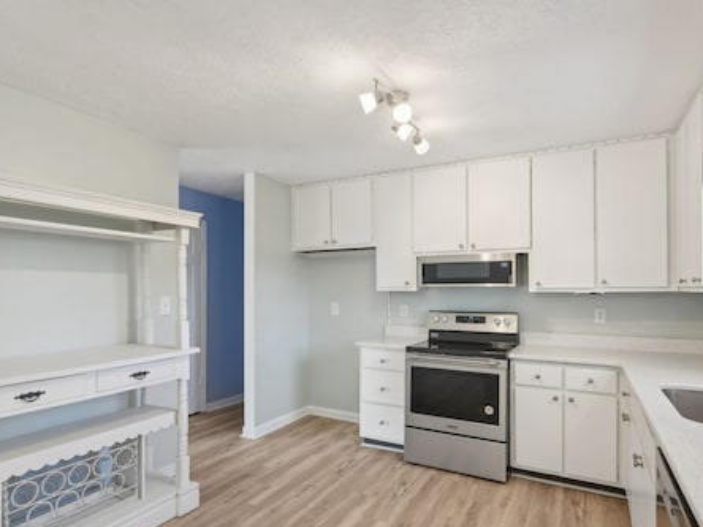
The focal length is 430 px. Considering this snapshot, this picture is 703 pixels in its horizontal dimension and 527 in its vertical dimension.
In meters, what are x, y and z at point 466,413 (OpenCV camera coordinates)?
(0.82, 1.09, 3.04)

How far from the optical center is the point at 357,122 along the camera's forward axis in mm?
2723

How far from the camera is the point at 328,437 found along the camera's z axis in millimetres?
3745

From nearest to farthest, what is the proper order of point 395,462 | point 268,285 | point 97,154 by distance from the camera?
point 97,154 < point 395,462 < point 268,285

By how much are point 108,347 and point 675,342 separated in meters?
3.77

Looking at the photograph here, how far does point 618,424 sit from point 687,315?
3.22ft

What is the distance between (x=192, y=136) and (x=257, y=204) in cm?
99

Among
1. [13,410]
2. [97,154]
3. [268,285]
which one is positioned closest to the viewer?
[13,410]

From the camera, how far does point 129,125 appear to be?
9.03 ft

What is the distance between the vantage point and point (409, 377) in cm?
326

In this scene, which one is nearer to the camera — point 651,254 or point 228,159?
point 651,254

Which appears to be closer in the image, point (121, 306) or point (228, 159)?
point (121, 306)

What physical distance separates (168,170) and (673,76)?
3.03 meters

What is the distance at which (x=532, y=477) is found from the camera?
2.94m

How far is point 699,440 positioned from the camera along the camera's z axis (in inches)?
50.0

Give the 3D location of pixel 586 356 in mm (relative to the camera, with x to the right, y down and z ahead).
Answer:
(1569, 631, 2858)

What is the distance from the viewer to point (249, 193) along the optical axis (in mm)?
3849

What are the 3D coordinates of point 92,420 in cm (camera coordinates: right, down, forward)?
(-144, 87, 228)

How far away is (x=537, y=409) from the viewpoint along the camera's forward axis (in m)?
2.89

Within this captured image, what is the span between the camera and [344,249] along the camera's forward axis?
4.09m

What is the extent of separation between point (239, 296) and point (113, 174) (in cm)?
256

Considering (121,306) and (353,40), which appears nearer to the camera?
(353,40)

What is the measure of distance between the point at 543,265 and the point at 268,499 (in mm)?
2520
